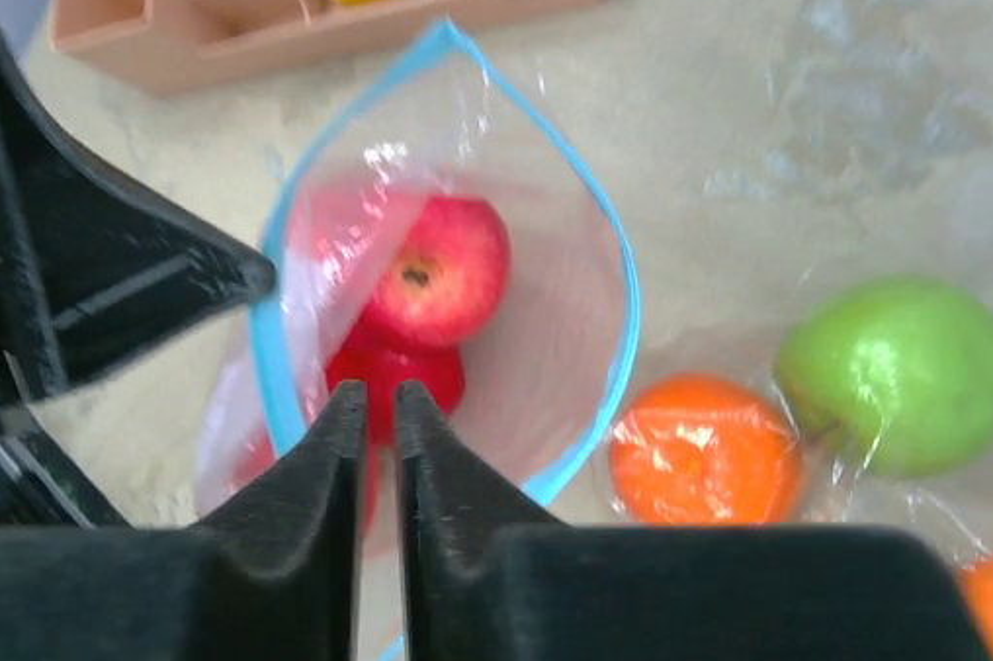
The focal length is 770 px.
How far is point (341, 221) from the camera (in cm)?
25.8
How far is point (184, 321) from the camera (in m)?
0.241
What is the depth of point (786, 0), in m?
0.369
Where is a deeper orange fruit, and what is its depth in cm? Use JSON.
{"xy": [700, 454], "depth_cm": 30.7}
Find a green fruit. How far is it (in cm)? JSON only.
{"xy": [888, 372], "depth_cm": 27.1}
